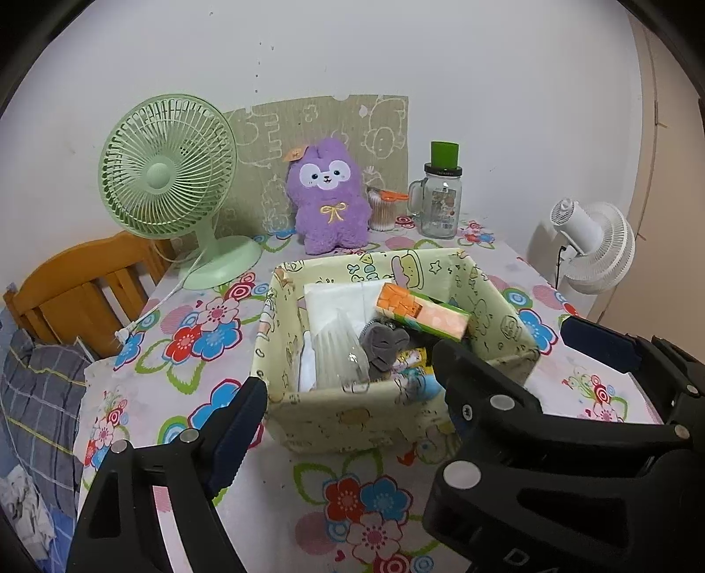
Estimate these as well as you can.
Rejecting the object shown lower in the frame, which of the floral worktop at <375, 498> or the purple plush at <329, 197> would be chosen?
the purple plush
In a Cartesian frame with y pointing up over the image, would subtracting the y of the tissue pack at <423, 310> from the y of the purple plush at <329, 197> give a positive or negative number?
positive
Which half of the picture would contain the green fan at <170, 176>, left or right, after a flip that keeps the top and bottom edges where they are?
right
